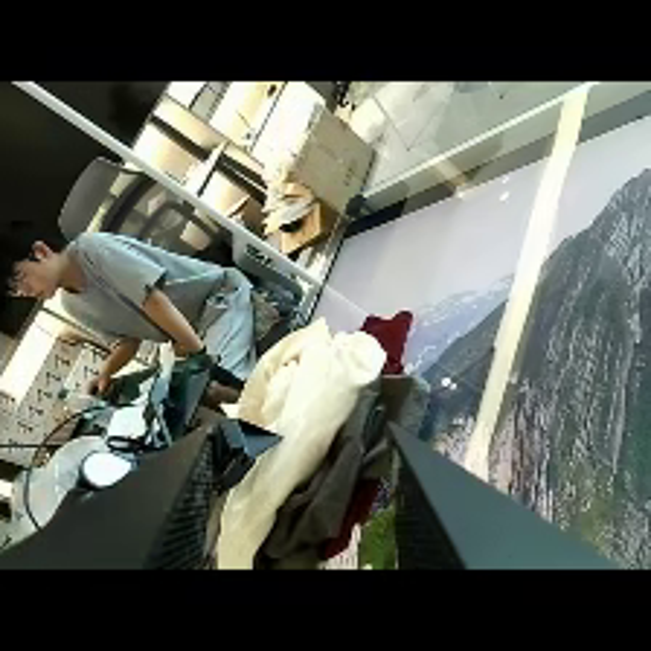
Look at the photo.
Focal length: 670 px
closer one? point column 542, row 294 / point column 106, row 245
A: point column 106, row 245
B: point column 542, row 294
B
What distance separates point column 364, row 106 from the camera?
A: 4184 millimetres
B: 10653 millimetres
C: 6676 millimetres
D: 17000 millimetres
A
Point column 181, row 480 or point column 332, row 457: which one is nearer the camera?
A: point column 181, row 480
B: point column 332, row 457
A
What's the camera depth reading for point column 108, row 120?
A: 2189 millimetres
B: 3564 millimetres
B
Calculate the distance from point column 108, row 120 to point column 364, row 106.
A: 2505 millimetres
B: 1021 millimetres
C: 1599 millimetres
D: 652 millimetres
C
